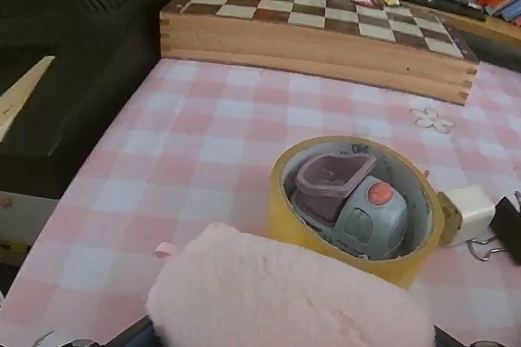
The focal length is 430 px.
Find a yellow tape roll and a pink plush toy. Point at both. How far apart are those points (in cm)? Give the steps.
Yellow tape roll: pixel (284, 226), depth ≈ 18.3 cm
Pink plush toy: pixel (284, 341), depth ≈ 10.9 cm
Offset across the image ≈ 3.0 cm
Depth offset = 18.3 - 10.9 = 7.4 cm
Distance = √(offset across the image² + depth offset²) = √(3.0² + 7.4²) = 8.0 cm
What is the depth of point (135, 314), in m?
0.182
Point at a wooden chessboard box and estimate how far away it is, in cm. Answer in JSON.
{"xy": [243, 23], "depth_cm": 32.9}
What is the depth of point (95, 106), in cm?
27.7
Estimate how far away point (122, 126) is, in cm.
28.0
